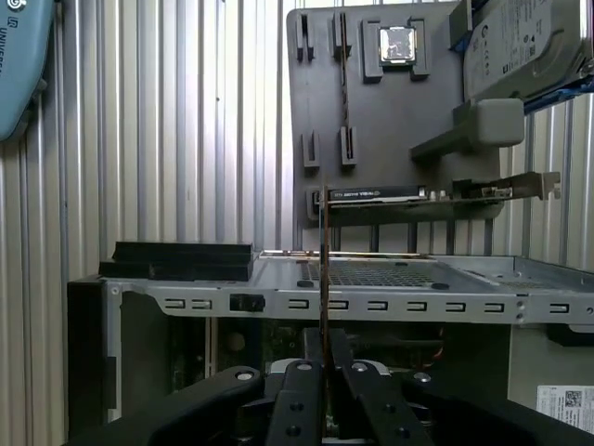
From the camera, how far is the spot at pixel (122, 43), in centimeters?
About 35.9 centimeters from the camera.

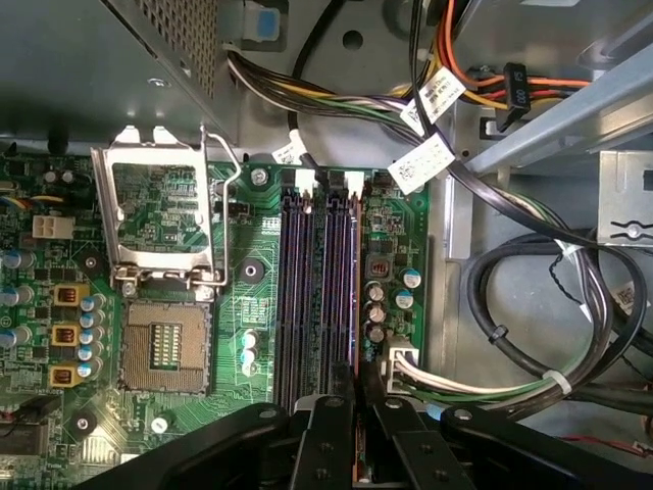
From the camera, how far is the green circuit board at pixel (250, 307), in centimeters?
About 18.6 centimeters from the camera.

